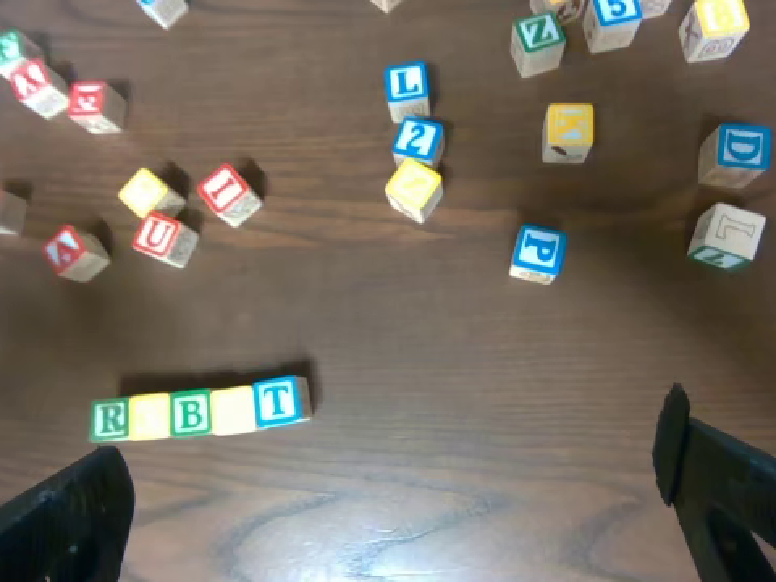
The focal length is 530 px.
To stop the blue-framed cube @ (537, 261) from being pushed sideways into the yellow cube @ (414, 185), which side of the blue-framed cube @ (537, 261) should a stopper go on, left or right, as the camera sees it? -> Left.
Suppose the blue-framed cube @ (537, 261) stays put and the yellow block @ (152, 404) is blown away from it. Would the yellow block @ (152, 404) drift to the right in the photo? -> No.
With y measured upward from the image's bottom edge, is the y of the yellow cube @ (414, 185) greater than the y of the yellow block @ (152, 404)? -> Yes.
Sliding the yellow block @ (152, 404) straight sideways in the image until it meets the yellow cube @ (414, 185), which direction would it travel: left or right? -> Right.
